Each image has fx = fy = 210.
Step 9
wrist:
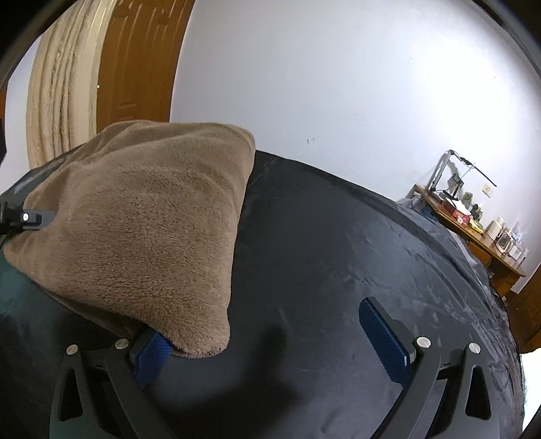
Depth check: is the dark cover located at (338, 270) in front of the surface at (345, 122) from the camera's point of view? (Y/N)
Y

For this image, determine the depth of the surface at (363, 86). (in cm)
111.8

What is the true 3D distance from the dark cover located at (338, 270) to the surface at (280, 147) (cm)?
154.3

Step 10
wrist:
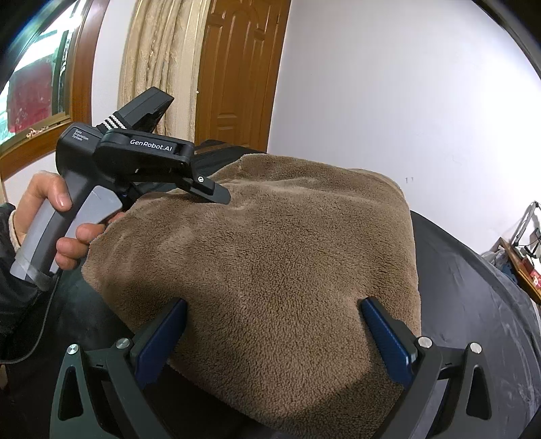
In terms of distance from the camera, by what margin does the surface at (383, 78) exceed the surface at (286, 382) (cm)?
94.6

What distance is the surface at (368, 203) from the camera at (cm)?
15.9

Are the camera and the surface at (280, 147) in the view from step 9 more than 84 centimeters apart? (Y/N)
Y

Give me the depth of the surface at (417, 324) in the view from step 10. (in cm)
9.2

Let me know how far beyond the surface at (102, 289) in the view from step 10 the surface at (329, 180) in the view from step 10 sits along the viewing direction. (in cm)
9.3

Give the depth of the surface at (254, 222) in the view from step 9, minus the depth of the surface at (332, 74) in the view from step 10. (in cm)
-98.8

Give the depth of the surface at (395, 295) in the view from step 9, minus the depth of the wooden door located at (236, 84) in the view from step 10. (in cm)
-102.2

